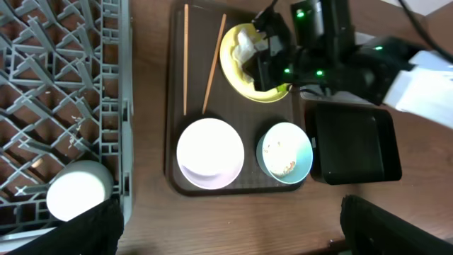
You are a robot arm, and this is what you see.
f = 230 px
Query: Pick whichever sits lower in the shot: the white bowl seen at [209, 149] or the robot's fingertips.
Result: In the shot, the robot's fingertips appear lower than the white bowl seen at [209, 149].
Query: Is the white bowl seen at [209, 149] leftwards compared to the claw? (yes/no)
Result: Yes
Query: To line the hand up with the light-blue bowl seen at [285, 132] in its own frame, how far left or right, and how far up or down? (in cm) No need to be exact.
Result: Move the gripper 12 centimetres right and 15 centimetres down.
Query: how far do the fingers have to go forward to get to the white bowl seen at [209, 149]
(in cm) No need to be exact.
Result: 30 centimetres.
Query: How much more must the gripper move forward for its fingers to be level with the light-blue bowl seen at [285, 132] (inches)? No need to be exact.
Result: About 14 inches, forward only.
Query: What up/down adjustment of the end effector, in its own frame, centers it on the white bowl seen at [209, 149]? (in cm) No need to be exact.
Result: In the gripper's own frame, the vertical correction needed to align with the white bowl seen at [209, 149] is 15 centimetres down.
